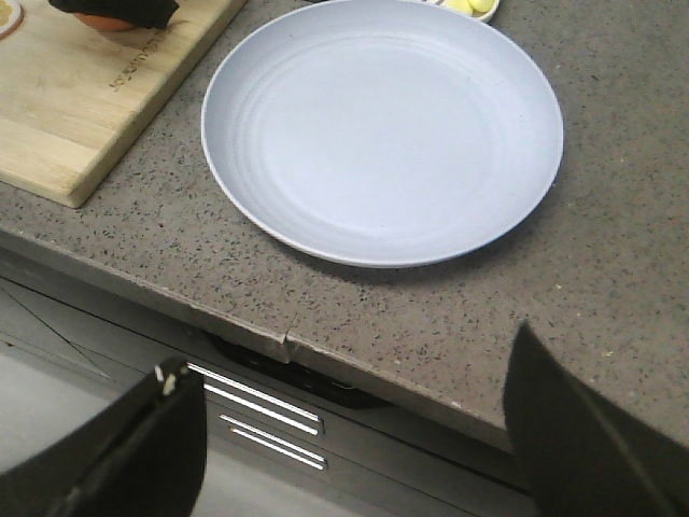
Across and up/down, how far is the plate at pixel [383, 134] from where the TCP is pointing?
A. right: 24mm / up: 15mm
B. left: 24mm / up: 15mm
-> A
Would the gripper still be short of the plate at pixel [383, 134] after advancing 400mm in the direction it points?
A. No
B. Yes
-> A
